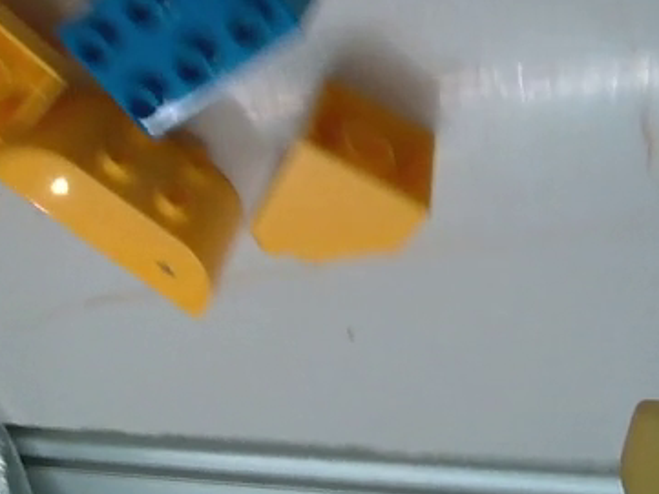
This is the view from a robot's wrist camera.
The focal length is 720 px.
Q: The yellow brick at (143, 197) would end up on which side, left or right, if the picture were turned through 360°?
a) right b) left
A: b) left
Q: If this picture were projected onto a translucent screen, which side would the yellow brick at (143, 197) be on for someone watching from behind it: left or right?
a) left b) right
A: b) right
